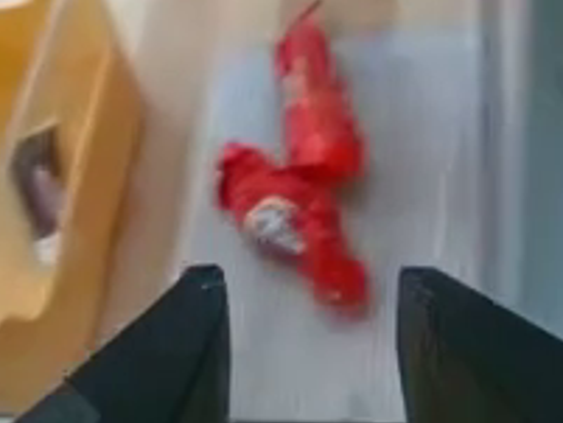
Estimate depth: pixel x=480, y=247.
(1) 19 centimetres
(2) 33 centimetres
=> 2
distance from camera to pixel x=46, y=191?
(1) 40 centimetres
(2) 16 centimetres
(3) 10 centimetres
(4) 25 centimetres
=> 1
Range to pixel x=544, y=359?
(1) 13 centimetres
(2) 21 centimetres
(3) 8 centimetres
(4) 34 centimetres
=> 3
